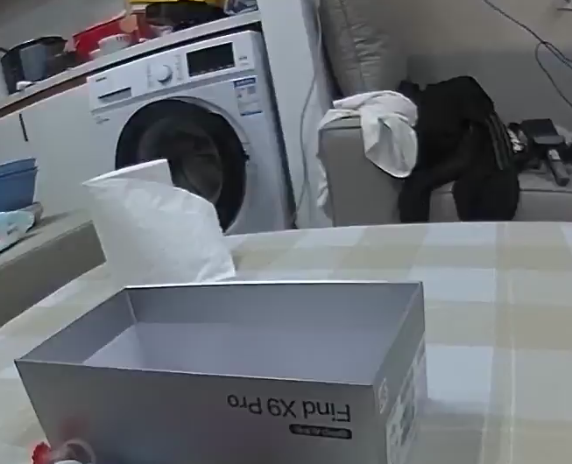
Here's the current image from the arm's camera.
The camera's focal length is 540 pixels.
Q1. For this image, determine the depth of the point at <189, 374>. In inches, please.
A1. 7.8 inches

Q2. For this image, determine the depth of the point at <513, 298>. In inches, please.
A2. 14.7 inches

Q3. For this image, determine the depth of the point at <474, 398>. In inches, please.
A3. 10.1 inches

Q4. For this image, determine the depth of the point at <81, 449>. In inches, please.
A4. 9.2 inches

